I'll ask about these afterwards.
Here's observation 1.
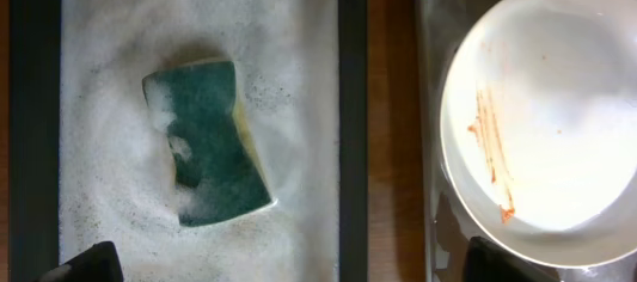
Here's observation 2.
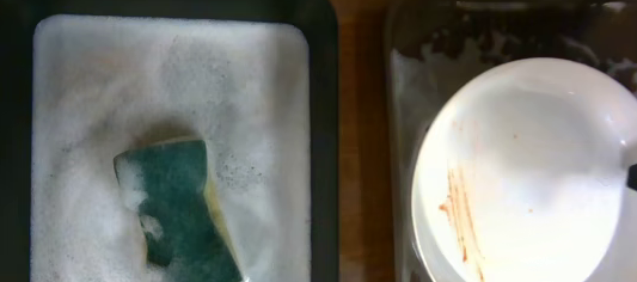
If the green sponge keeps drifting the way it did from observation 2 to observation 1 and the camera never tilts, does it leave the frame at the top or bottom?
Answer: top
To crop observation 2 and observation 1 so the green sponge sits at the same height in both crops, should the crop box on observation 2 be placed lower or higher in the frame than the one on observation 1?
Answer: lower
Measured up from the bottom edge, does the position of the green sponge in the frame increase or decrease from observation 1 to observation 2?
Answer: decrease
